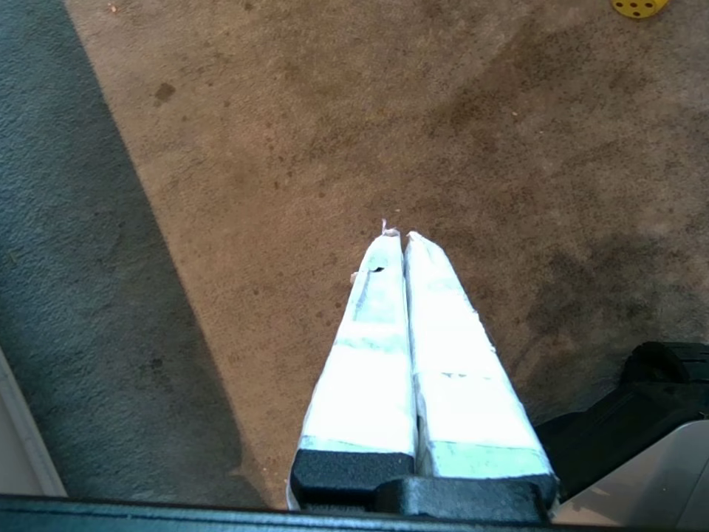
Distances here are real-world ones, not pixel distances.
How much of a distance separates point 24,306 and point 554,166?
668 millimetres

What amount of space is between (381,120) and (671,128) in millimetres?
333

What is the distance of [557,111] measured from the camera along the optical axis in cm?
54.8

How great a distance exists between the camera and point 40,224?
0.585m

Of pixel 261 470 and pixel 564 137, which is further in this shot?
pixel 261 470

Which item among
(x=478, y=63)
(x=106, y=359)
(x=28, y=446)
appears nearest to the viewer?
(x=28, y=446)

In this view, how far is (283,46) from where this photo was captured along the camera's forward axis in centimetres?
55.2

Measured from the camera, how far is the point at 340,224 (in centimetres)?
57.1

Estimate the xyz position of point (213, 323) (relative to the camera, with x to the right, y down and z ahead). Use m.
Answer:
(-0.174, 0.071, 0.590)

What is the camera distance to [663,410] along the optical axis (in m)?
0.354

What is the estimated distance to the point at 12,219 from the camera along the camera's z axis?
1.924ft

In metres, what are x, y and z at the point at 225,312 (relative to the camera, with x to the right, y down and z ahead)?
(-0.158, 0.058, 0.588)

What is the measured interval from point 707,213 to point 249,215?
21.22 inches

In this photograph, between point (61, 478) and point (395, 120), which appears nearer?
point (395, 120)

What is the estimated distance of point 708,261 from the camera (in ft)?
1.835

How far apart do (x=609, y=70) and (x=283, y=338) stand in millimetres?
490

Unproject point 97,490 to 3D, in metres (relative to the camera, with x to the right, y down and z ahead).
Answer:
(-0.336, 0.293, 0.617)

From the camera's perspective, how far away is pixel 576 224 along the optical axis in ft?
1.841

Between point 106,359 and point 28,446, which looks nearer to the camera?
point 28,446

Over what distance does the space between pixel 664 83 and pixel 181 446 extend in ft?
2.378

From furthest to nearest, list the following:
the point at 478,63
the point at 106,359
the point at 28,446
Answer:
the point at 106,359 > the point at 478,63 > the point at 28,446

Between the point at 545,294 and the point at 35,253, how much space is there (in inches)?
24.58

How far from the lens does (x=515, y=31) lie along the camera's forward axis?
540mm
